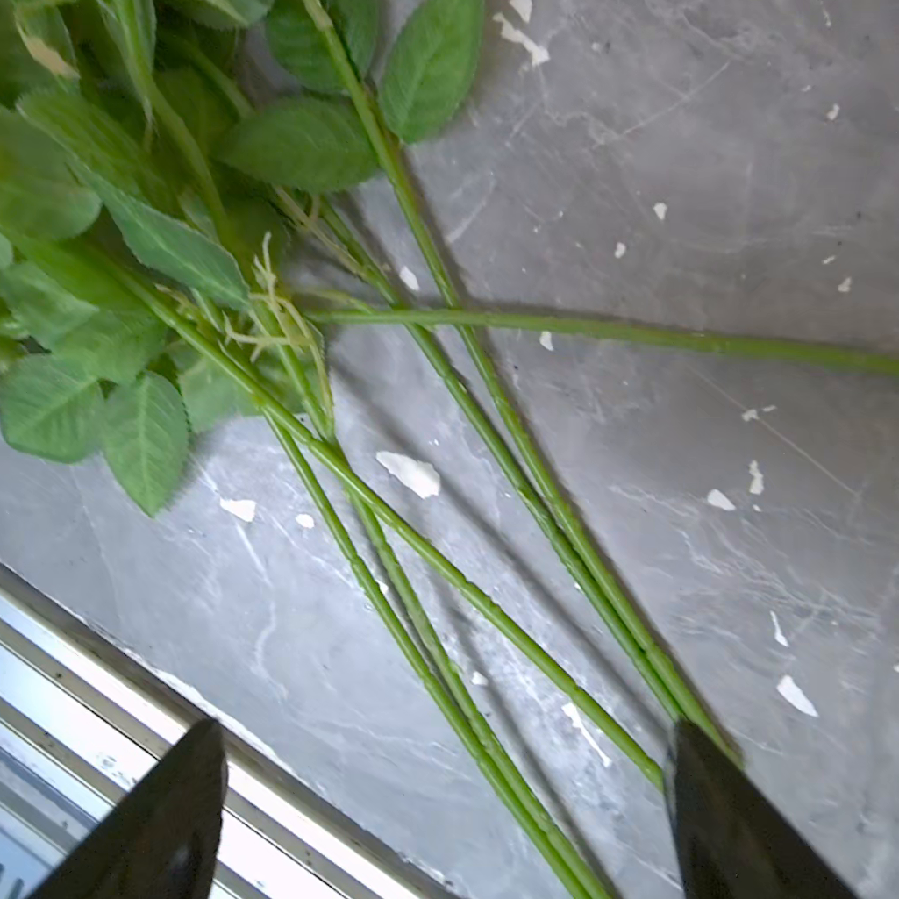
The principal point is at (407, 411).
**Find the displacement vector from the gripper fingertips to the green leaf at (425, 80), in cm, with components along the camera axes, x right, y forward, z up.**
-0.4, 9.9, 15.3

